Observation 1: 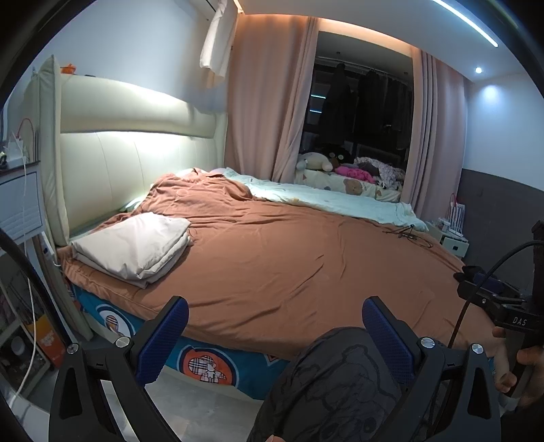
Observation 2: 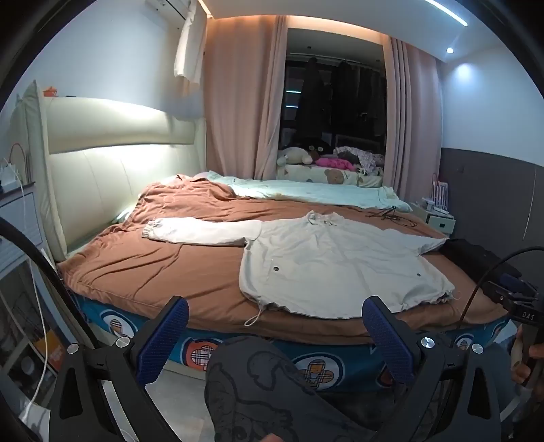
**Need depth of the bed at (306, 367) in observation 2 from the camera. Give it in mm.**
The camera is 425 millimeters from the bed at (306, 367) in observation 2.

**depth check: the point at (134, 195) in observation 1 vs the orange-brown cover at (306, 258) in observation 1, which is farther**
It would be the point at (134, 195) in observation 1.

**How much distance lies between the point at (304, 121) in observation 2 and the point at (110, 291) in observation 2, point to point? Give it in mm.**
It's about 2375 millimeters.

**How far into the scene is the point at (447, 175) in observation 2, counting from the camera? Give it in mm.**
Looks like 1513 millimeters.

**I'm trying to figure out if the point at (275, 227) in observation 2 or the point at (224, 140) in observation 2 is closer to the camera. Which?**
The point at (275, 227) in observation 2 is nearer.

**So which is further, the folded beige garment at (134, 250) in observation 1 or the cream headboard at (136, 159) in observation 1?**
I'd go with the cream headboard.

